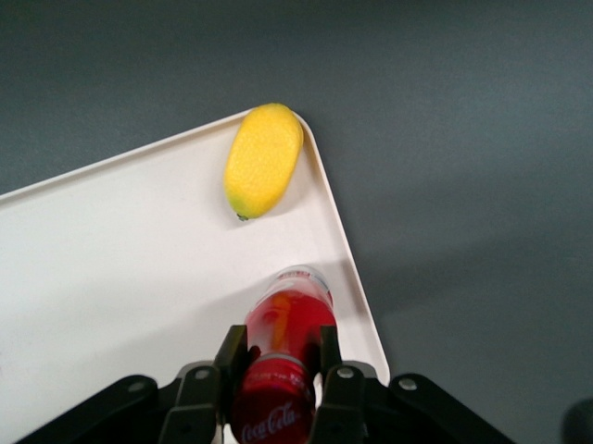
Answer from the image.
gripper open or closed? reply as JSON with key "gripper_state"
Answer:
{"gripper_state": "closed"}
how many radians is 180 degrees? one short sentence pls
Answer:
180 degrees is pi radians, about 3.1416.
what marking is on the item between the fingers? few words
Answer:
white Coca-Cola script lettering
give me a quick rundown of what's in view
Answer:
A pale tray sits on a dark grey surface, with a yellow mango- or lemon-like fruit near its corner. At the bottom, black gripper fingers are around a red Coca-Cola bottle.
What's the range from the camera to the pale beige tray near (110,277)? In millimetres, please. Digits only.
Answer:
289
Of the two, the coke bottle near (286,323) and the spot at pixel (488,20), which one is farther back?
Answer:
spot at pixel (488,20)
